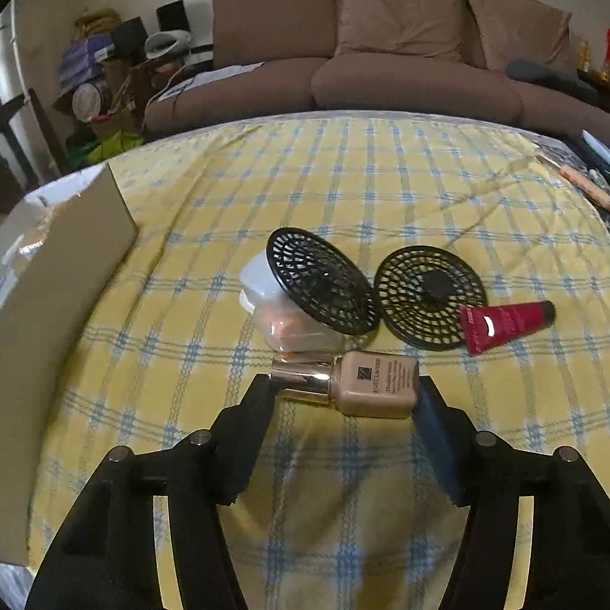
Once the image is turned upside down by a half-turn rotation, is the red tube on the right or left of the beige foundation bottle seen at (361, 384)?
Left.

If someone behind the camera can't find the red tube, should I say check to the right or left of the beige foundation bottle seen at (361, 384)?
Right.

